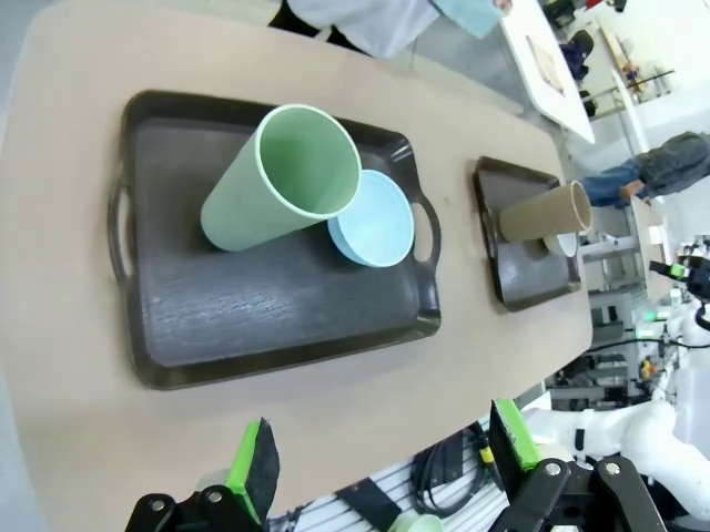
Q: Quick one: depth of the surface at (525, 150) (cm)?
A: roughly 84.1 cm
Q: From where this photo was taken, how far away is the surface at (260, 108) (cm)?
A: roughly 40.0 cm
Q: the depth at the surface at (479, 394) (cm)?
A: roughly 62.7 cm
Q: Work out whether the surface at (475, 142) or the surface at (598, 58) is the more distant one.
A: the surface at (598, 58)
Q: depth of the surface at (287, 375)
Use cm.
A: roughly 40.9 cm
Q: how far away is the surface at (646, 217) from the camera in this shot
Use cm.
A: roughly 192.3 cm
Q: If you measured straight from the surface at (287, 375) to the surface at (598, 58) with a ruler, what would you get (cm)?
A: roughly 455.2 cm
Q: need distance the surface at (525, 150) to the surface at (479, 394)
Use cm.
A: roughly 56.9 cm
